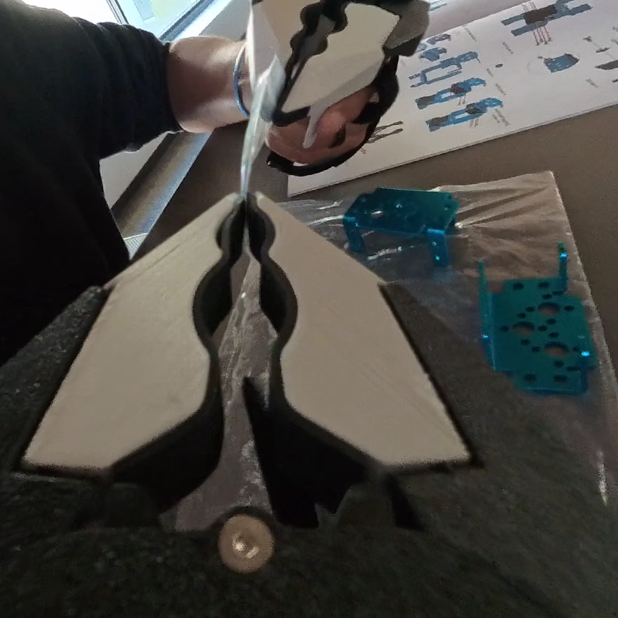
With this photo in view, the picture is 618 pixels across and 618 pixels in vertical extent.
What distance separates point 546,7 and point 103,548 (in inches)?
20.09

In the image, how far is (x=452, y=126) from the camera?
1.125 ft

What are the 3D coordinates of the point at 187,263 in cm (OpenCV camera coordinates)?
(-2.7, -1.0, 9.9)

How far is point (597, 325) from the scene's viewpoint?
211mm

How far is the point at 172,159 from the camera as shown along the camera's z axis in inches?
94.01

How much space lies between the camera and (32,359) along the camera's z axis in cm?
7.6

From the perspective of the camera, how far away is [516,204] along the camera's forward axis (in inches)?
10.62

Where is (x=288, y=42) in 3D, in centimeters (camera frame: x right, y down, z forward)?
(-0.9, -10.7, 17.4)

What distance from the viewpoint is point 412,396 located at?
0.078 meters

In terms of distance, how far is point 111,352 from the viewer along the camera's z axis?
78 millimetres

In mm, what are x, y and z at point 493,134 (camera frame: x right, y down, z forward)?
(123, -121, 321)

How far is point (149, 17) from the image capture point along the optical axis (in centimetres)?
273.8

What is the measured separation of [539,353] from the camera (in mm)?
209

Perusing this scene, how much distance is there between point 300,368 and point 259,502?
0.141 metres
